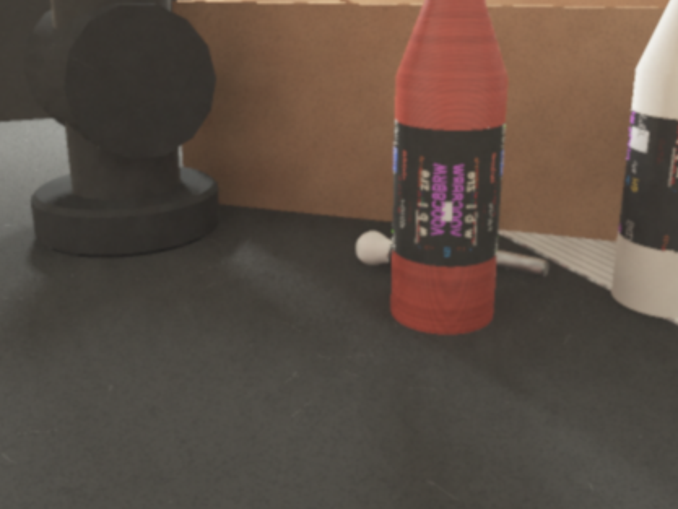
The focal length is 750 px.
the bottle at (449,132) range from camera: 37.6 cm
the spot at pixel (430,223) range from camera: 39.6 cm
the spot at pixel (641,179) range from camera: 41.6 cm
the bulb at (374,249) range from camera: 50.1 cm
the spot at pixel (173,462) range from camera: 31.1 cm
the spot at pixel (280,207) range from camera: 63.2 cm
